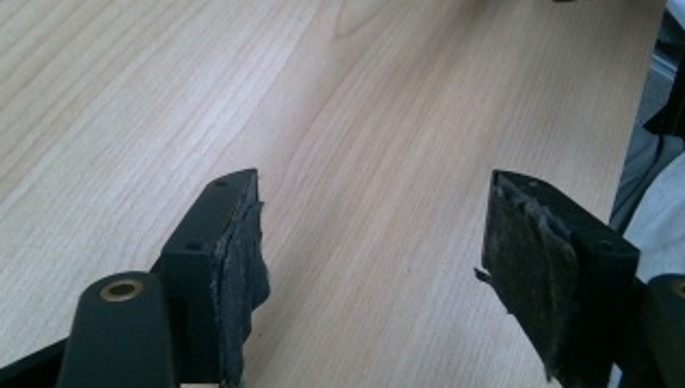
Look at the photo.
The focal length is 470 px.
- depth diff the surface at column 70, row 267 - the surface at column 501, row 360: -22 mm
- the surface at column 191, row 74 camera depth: 164 mm
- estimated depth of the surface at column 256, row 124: 163 mm
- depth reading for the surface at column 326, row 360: 141 mm
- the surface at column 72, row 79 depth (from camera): 153 mm
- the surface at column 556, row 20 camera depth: 219 mm
